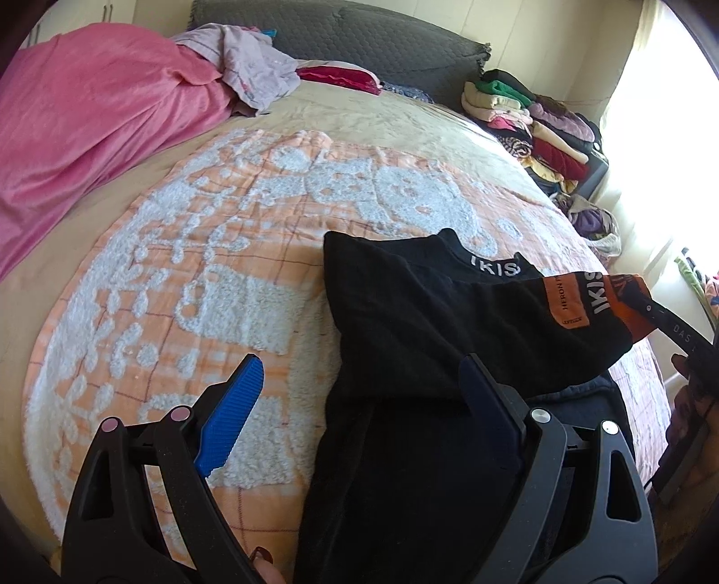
The bed at (404, 117) and the black sweater at (404, 324) sit about 940 millimetres from each other.
The estimated depth of point (233, 291) from the camera is 221 millimetres.
The z-distance from the camera to point (245, 241) is 260 millimetres.
